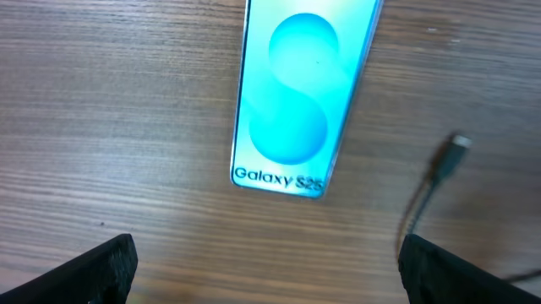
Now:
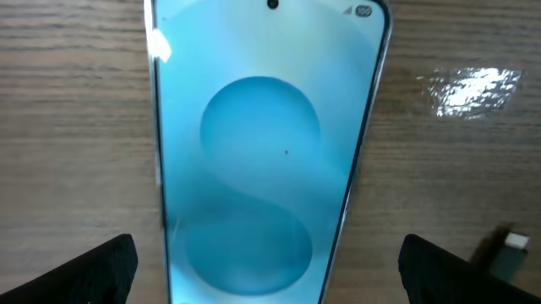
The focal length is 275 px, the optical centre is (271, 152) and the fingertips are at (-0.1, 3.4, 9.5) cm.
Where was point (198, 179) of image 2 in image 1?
[264, 78]
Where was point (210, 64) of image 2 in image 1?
[280, 4]
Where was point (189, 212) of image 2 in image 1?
[255, 100]
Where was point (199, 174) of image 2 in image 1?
[265, 74]
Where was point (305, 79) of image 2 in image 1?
[332, 16]
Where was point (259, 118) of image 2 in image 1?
[304, 39]
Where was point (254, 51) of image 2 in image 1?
out of view
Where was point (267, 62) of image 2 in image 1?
[312, 4]
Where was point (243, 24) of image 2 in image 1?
out of view
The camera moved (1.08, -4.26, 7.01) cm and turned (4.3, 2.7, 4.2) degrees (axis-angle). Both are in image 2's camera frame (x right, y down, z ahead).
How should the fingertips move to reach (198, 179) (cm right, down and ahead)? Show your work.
In image 1: (264, 78)
Lens distortion: small
With the camera's turn undone = (264, 78) rotated by (-4.3, -2.7, -4.2) degrees = (247, 101)
Shift in y = 101 - 179 = -78 px
Pixels from centre = 101 - 152 = -51 px
Depth = (focal length · move down - pixels from centre · move ahead) / shift = (275 · (-4.26) - (-51) · 7.01) / (-78) = (-1171.5 - (-357.51)) / (-78) = -813.99 / (-78) = 10.4 cm
Right of the camera = (x - centre x) · depth / focal length = (198 - 271) · 10.4 / 275 = -2.8 cm
Down from the camera = (y - centre y) · depth / focal length = (179 - 152) · 10.4 / 275 = 1.0 cm
Offset = (right, down, depth) - fingertips = (-2.8, 1.0, 10.4) - (-0.1, 3.4, 9.5) = (-2.7, -2.4, 0.9) cm
Would closing now pinch that exact spot? no
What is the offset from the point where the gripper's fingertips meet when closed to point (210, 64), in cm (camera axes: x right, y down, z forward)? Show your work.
In image 1: (280, 4)
Lens distortion: small
With the camera's turn undone = (280, 4) rotated by (-4.3, -2.7, -4.2) degrees = (257, 30)
Shift in x = 257 - 210 = 47 px
Pixels from centre = 257 - 271 = -14 px
Depth = (focal length · move right - pixels from centre · move ahead) / shift = (275 · 1.08 - (-14) · 7.01) / 47 = (297 - (-98.14)) / 47 = 395.14 / 47 = 8.4 cm
Right of the camera = (x - centre x) · depth / focal length = (210 - 271) · 8.4 / 275 = -1.9 cm
Down from the camera = (y - centre y) · depth / focal length = (64 - 152) · 8.4 / 275 = -2.7 cm
Offset = (right, down, depth) - fingertips = (-1.9, -2.7, 8.4) - (-0.1, 3.4, 9.5) = (-1.8, -6.1, -1.1) cm
Would closing now pinch that exact spot? no
